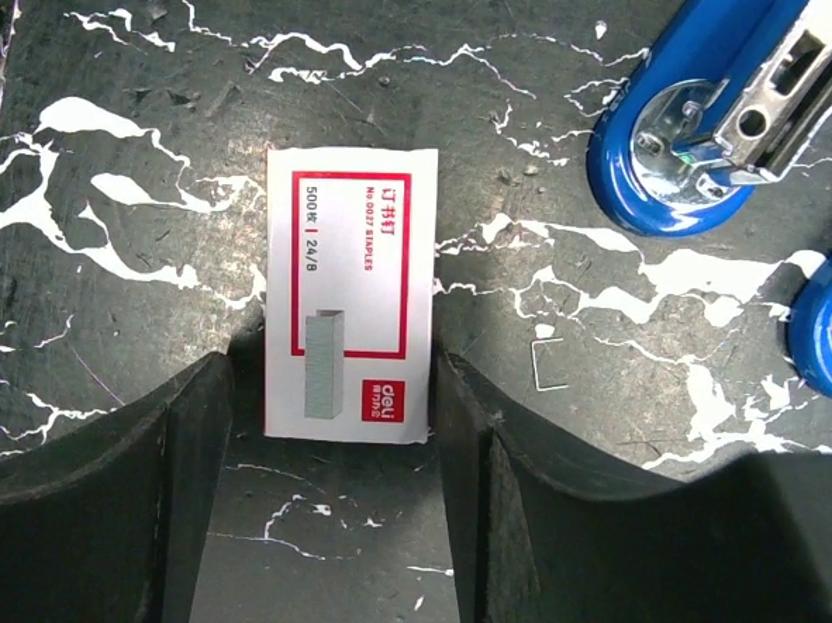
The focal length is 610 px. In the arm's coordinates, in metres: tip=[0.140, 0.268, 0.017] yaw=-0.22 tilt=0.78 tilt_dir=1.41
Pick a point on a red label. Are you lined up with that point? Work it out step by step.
Red label: at (383, 400)
Spot straight below the gripper: (327, 363)
Error right in the image ≈ 0.014 m
Error up in the image ≈ -0.007 m
Image right, in the arm's axes = (cos(yaw), sin(yaw)) = (cos(-0.22), sin(-0.22)) = (0.976, -0.218)
Image up, in the arm's axes = (-sin(yaw), cos(yaw)) = (0.218, 0.976)
Move = error right × image right + error up × image up = 0.014 × (0.976, -0.218) + (-0.007) × (0.218, 0.976) = (0.012, -0.010) m
Target = tip + move = (0.140, 0.268) + (0.012, -0.010) = (0.152, 0.258) m
Distance to move = √(0.012² + (-0.010)²) = 0.016 m
Lined up (within 0.02 m)? 0.016 < 0.02, so yes
